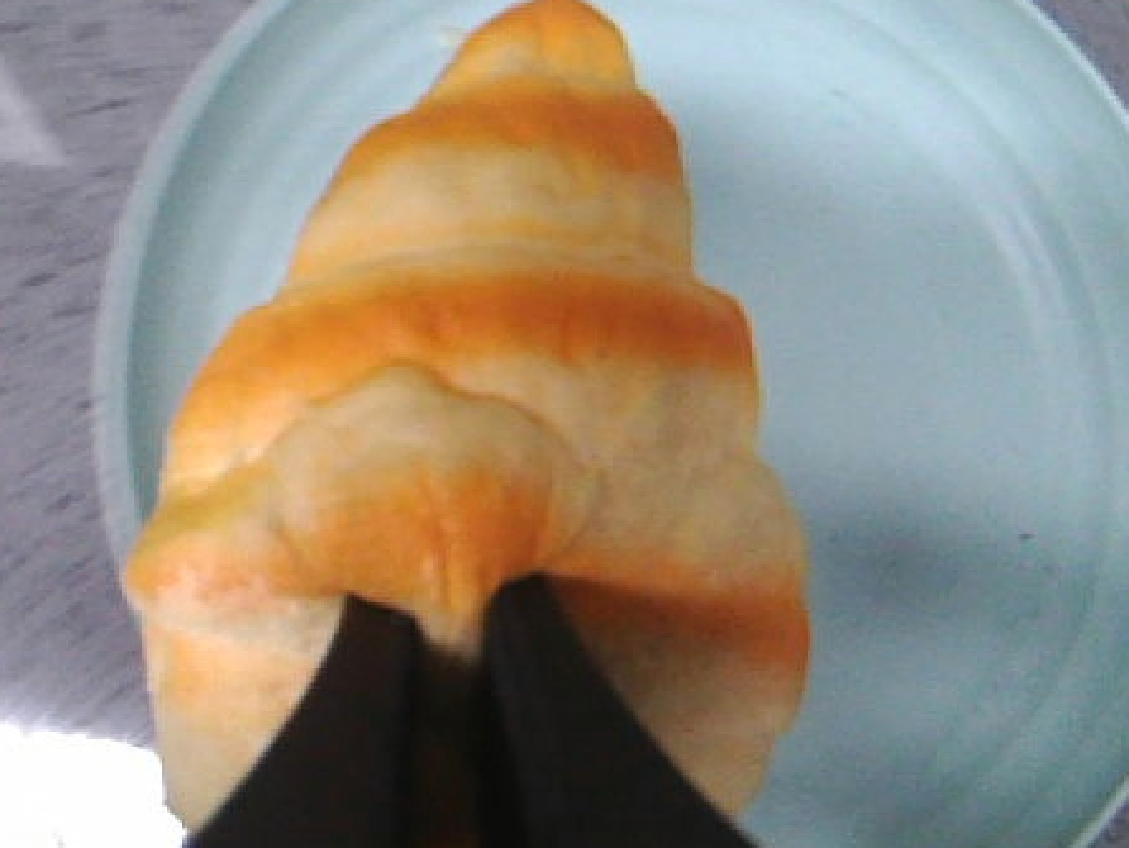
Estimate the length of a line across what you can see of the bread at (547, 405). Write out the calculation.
Actual size ≈ 6.2 cm
Endpoints: (177, 412), (760, 401)
Apparent size = √((760 − 177)² + (412 − 401)²) = 583 px
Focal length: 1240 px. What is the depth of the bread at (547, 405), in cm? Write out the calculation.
Distance from the camera = focal length × actual size / apparent size = 1240 × 6.2 / 583 = 13.2 cm
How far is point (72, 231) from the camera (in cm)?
23.2
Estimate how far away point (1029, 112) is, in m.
0.240
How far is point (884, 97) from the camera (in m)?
0.249
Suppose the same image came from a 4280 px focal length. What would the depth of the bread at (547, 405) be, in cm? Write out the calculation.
Distance from the camera = focal length × actual size / apparent size = 4280 × 6.2 / 583 = 45.5 cm
